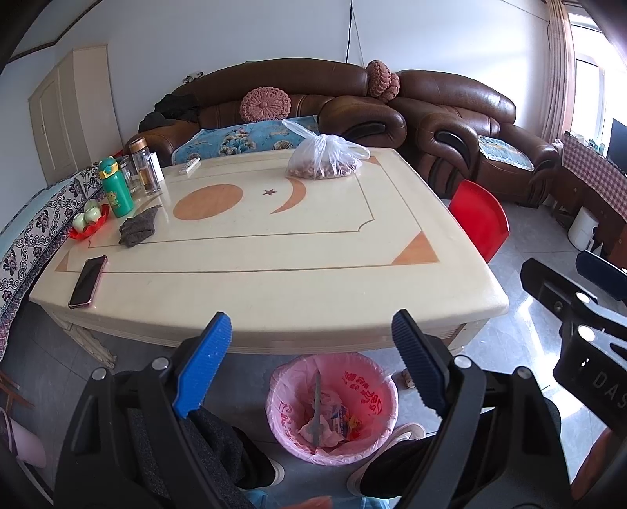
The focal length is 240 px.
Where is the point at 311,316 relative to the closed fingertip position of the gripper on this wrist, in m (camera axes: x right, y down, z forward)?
(-0.003, 0.058, 0.208)

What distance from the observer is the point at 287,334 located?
0.326m

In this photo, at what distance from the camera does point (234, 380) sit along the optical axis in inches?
26.92

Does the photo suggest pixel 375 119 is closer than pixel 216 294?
No

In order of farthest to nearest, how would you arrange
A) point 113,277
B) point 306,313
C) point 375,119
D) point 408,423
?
point 375,119, point 408,423, point 113,277, point 306,313

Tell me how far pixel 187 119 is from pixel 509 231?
200.4 centimetres

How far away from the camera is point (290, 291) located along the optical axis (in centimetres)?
37.3

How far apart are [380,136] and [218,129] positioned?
1.126 meters

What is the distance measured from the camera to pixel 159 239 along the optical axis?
49.4cm

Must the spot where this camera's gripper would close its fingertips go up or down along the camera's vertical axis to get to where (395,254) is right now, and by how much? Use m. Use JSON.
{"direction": "up", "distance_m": 0.031}

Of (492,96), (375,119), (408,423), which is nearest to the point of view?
(408,423)

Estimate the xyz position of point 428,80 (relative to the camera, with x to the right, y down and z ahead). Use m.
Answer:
(0.936, -1.404, 1.428)

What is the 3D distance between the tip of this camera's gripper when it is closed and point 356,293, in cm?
24.7

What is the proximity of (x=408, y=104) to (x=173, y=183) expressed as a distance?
1549mm

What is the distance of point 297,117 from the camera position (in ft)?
4.793

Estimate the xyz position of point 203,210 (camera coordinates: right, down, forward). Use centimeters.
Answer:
(-28.7, -10.9, 57.8)

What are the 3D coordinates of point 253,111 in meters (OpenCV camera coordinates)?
(-0.422, -0.988, 1.444)

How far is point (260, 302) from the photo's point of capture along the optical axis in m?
0.360

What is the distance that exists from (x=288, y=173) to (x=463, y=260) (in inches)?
21.52

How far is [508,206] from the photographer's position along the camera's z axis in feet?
4.787

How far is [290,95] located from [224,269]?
64.59 inches

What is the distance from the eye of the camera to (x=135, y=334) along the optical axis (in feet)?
1.124

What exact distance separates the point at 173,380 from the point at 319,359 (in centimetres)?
46.6

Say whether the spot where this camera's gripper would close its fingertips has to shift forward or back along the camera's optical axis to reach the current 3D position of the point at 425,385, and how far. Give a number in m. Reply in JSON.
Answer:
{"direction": "back", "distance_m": 0.056}

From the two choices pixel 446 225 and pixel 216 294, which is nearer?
pixel 216 294

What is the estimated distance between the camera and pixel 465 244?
445 mm

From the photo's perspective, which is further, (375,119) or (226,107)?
(226,107)
